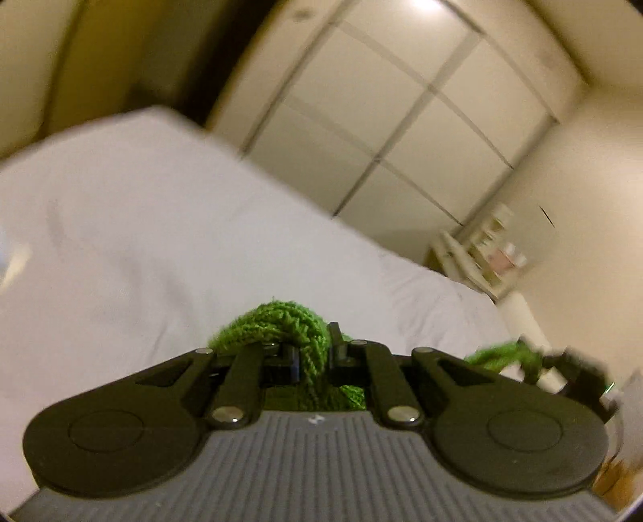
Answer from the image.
I want to know how far pixel (386, 341) is from the camera. In cm, please. Number only.
81.2
Looking at this photo, what's the depth of the small cluttered shelf near (482, 253) in cm? Number only.
186.8
how far away is pixel (449, 319) from the camera in this shot
In cm, please. Number only.
101.6
Which has the lower depth value, the bed near (161, 241) or pixel (455, 193)?
bed near (161, 241)
Which one is farther, camera-wise: pixel (388, 341) or pixel (305, 67)?
pixel (305, 67)
